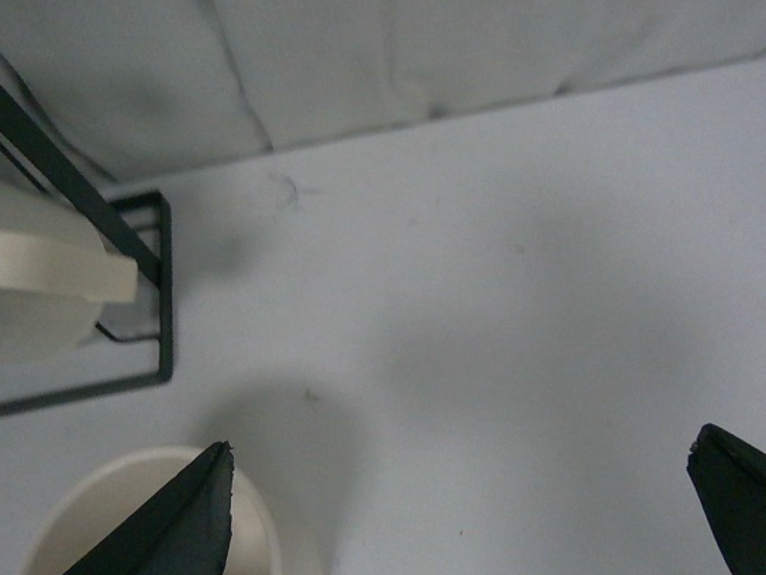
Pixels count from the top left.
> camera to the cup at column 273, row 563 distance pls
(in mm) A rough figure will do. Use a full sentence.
The cup at column 273, row 563 has a depth from the camera of 181 mm.
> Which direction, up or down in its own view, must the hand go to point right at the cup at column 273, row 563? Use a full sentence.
In this camera frame, the fingers aim at the cup at column 273, row 563 once they move down.
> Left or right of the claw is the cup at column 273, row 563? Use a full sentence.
The cup at column 273, row 563 lies to the gripper's left.
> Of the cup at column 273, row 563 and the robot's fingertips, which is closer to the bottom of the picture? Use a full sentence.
The cup at column 273, row 563 is closer to the bottom edge than the robot's fingertips.
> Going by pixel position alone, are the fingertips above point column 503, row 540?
Yes.
